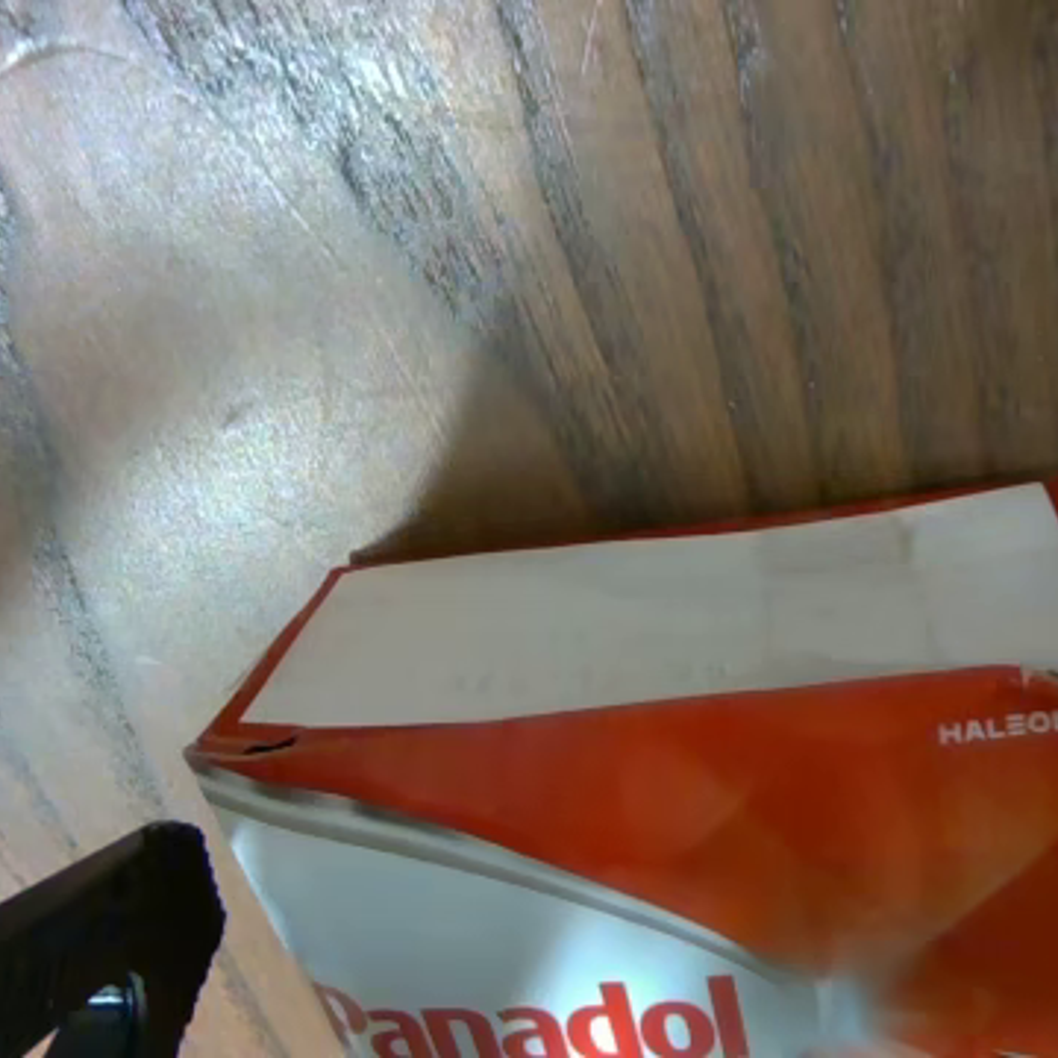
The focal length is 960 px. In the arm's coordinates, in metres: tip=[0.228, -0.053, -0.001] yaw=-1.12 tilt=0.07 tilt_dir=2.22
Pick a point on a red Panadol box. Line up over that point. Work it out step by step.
Red Panadol box: at (674, 733)
Spot straight below the gripper: (647, 790)
Gap right in the image ≈ 0.003 m
Gap up in the image ≈ 0.030 m
Image right, in the arm's axes = (cos(yaw), sin(yaw)) = (cos(-1.12), sin(-1.12)) = (0.436, -0.900)
Image up, in the arm's axes = (-sin(yaw), cos(yaw)) = (0.900, 0.436)
Move = gap right × image right + gap up × image up = 0.003 × (0.436, -0.900) + 0.030 × (0.900, 0.436) = (0.028, 0.010) m
Target = tip + move = (0.228, -0.053) + (0.028, 0.010) = (0.256, -0.043) m
Distance to move = √(0.028² + 0.010²) = 0.030 m
Lined up to begin with (within 0.02 m)? 0.030 ≥ 0.02, so no
